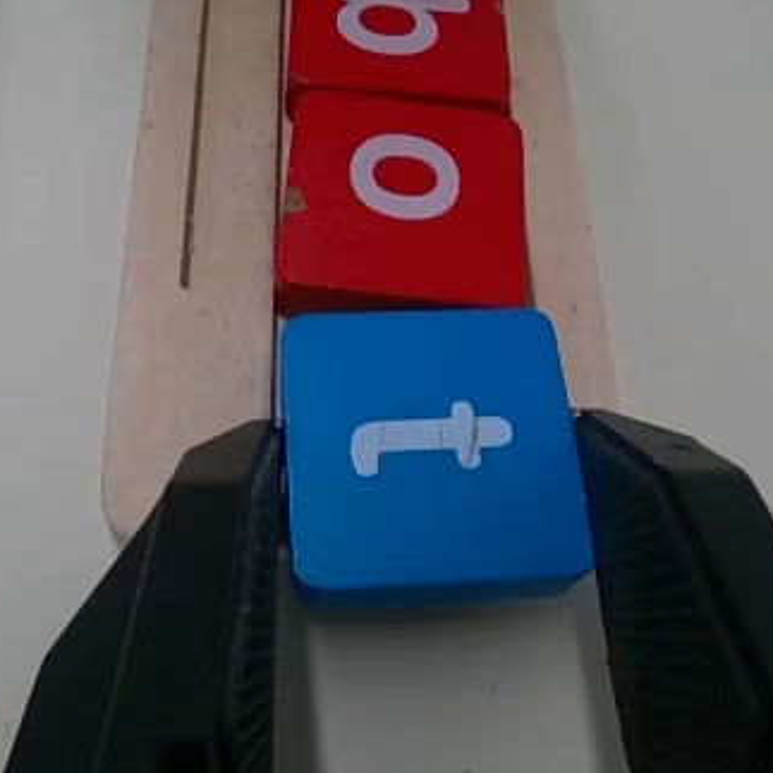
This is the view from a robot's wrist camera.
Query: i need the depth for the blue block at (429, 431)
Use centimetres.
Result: 9.6 cm.
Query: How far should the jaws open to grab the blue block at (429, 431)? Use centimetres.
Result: 3.0 cm.
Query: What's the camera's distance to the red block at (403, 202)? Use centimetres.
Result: 12.2 cm.
